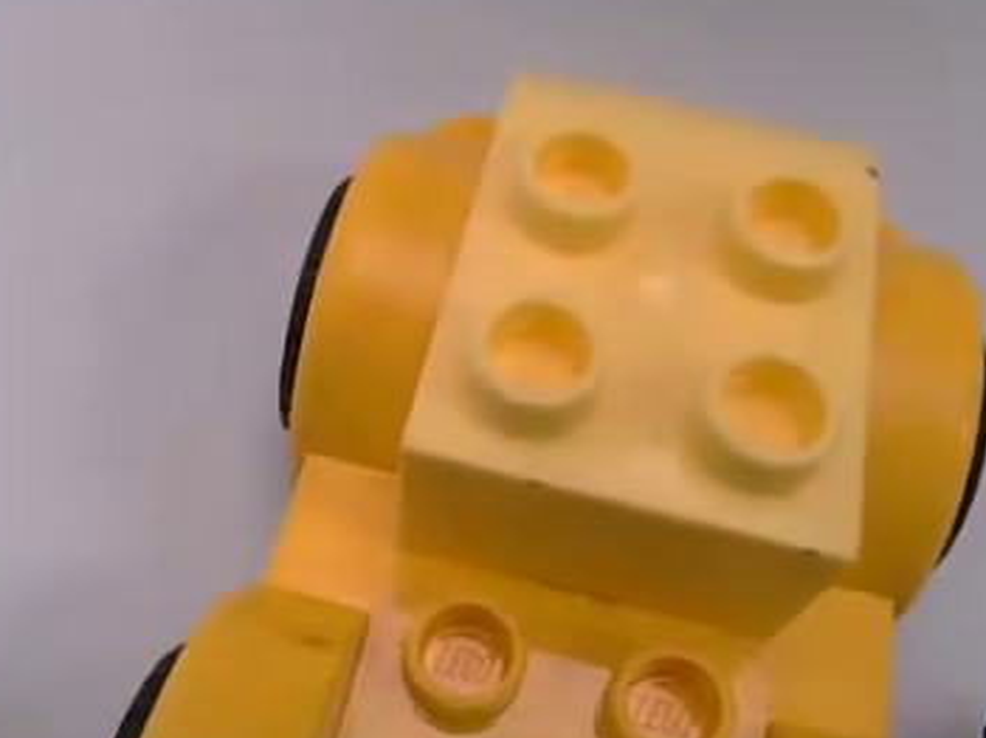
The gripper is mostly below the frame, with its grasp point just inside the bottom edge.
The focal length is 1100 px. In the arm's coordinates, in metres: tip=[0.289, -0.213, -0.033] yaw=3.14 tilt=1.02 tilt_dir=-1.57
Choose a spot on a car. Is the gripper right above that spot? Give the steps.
Car: at (500, 601)
Going straight down, the gripper lands at: (444, 731)
Error right in the picture ≈ 0.005 m
Error up in the picture ≈ 0.007 m
Picture right, in the arm's axes = (cos(yaw), sin(yaw)) = (cos(3.14), sin(3.14)) = (-1.000, 0.002)
Picture up, in the arm's axes = (-sin(yaw), cos(yaw)) = (-0.002, -1.000)
Move = error right × picture right + error up × picture up = 0.005 × (-1.000, 0.002) + 0.007 × (-0.002, -1.000) = (-0.005, -0.007) m
Target = tip + move = (0.289, -0.213) + (-0.005, -0.007) = (0.284, -0.220) m
Length of the move = √((-0.005)² + (-0.007)²) = 0.009 m
Lined up (within 0.02 m)? 0.009 < 0.02, so yes
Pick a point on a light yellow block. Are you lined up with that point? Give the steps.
Light yellow block: at (657, 308)
Going straight down, the gripper lands at: (444, 731)
Error right in the picture ≈ 0.016 m
Error up in the picture ≈ 0.022 m
Picture right, in the arm's axes = (cos(yaw), sin(yaw)) = (cos(3.14), sin(3.14)) = (-1.000, 0.002)
Picture up, in the arm's axes = (-sin(yaw), cos(yaw)) = (-0.002, -1.000)
Move = error right × picture right + error up × picture up = 0.016 × (-1.000, 0.002) + 0.022 × (-0.002, -1.000) = (-0.016, -0.022) m
Target = tip + move = (0.289, -0.213) + (-0.016, -0.022) = (0.273, -0.235) m
Length of the move = √((-0.016)² + (-0.022)²) = 0.027 m
Lined up (within 0.02 m)? 0.027 ≥ 0.02, so no
